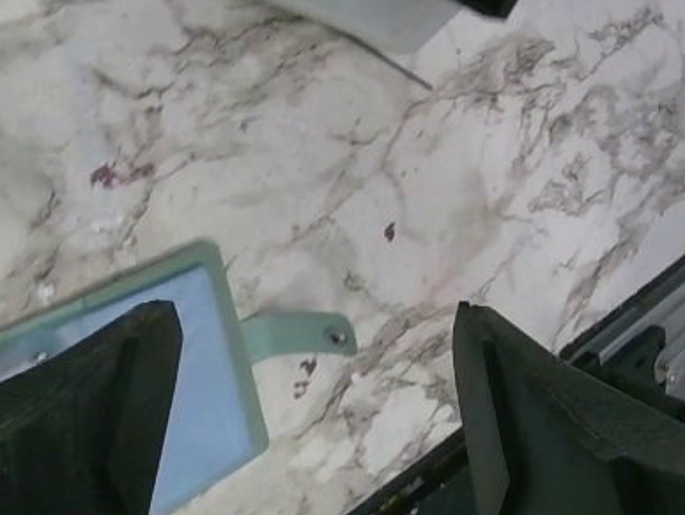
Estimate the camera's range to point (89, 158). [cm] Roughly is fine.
25
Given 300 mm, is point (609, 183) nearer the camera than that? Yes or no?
No
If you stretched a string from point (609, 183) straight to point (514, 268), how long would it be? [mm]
121
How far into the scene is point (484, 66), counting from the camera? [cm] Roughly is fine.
38
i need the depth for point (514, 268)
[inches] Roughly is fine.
17
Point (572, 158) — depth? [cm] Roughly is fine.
46
